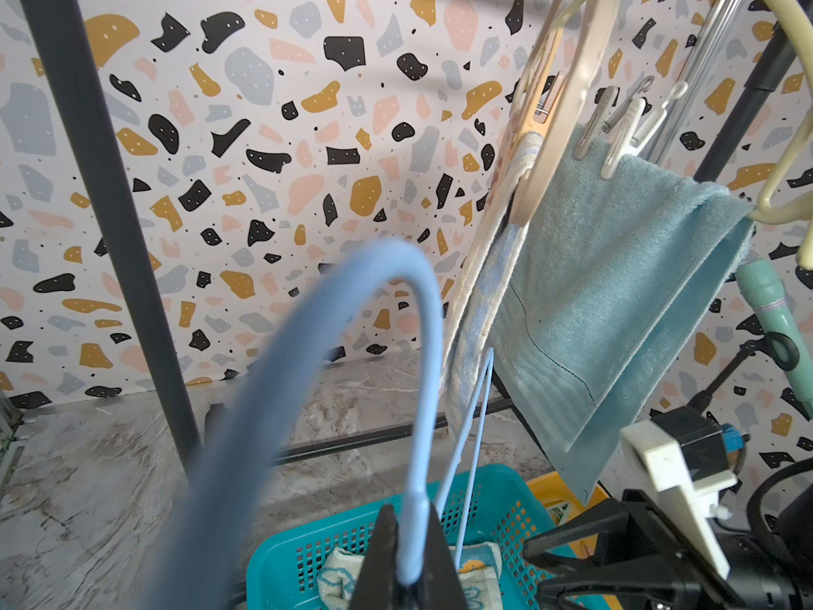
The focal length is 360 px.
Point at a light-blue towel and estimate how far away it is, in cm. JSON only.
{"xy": [637, 242], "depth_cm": 30.1}
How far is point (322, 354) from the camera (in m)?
0.047
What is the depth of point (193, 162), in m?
0.466
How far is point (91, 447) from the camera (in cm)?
54.5
